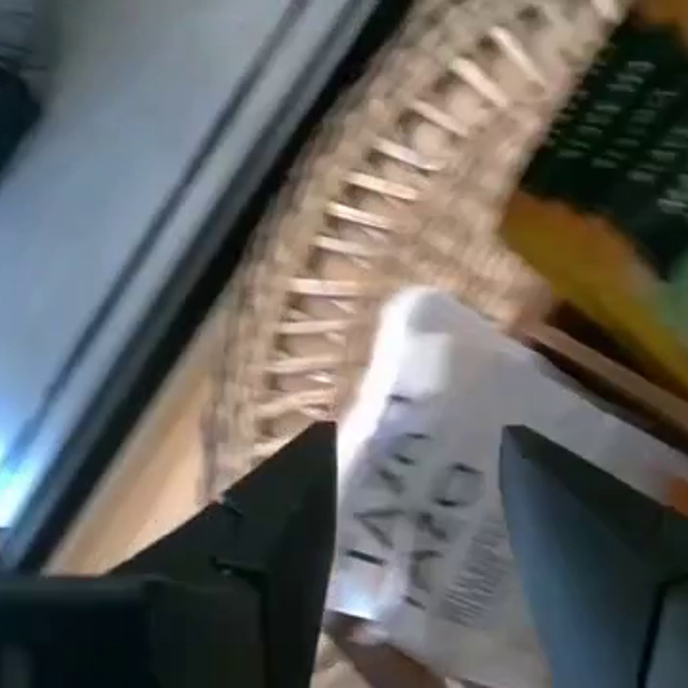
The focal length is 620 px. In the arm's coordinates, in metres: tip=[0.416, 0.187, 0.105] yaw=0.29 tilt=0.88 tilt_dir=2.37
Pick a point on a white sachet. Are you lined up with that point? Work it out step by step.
White sachet: at (425, 476)
Spot straight below the gripper: (474, 476)
Offset right in the image: about -0.009 m
Offset up in the image: about 0.000 m
Image right, in the arm's axes = (cos(yaw), sin(yaw)) = (cos(0.29), sin(0.29)) = (0.958, 0.286)
Image up, in the arm's axes = (-sin(yaw), cos(yaw)) = (-0.286, 0.958)
Move = offset right * image right + offset up * image up = -0.009 * (0.958, 0.286) + 0.000 * (-0.286, 0.958) = (-0.009, -0.003) m
Goal = tip + move = (0.416, 0.187) + (-0.009, -0.003) = (0.407, 0.184) m
Length of the move = sqrt((-0.009)^2 + (-0.003)^2) = 0.009 m
Lined up (within 0.02 m)? 0.009 < 0.02, so yes
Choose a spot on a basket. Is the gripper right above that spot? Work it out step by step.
Basket: at (388, 211)
Spot straight below the gripper: (474, 476)
Offset right in the image: about -0.051 m
Offset up in the image: about 0.117 m
Image right, in the arm's axes = (cos(yaw), sin(yaw)) = (cos(0.29), sin(0.29)) = (0.958, 0.286)
Image up, in the arm's axes = (-sin(yaw), cos(yaw)) = (-0.286, 0.958)
Move = offset right * image right + offset up * image up = -0.051 * (0.958, 0.286) + 0.117 * (-0.286, 0.958) = (-0.082, 0.098) m
Goal = tip + move = (0.416, 0.187) + (-0.082, 0.098) = (0.334, 0.285) m
Length of the move = sqrt((-0.082)^2 + 0.098^2) = 0.128 m
Lined up (within 0.02 m)? 0.128 >= 0.02, so no
